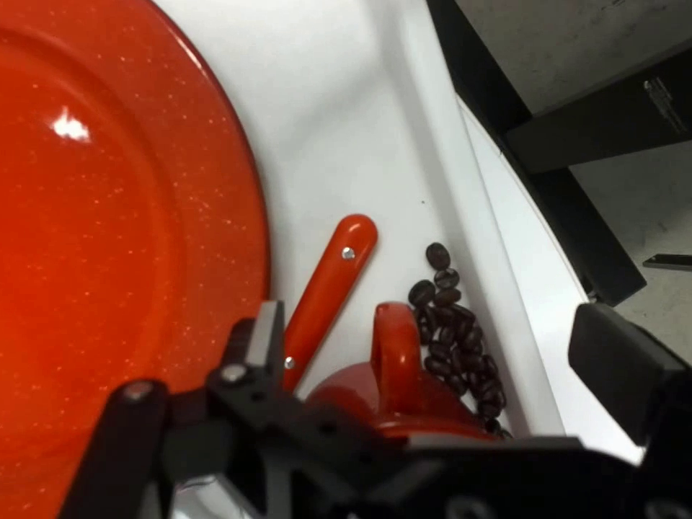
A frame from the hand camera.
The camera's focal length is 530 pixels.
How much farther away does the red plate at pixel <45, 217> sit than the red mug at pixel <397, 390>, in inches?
2.4
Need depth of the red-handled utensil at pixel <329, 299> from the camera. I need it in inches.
8.4
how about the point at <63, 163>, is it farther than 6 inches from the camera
yes
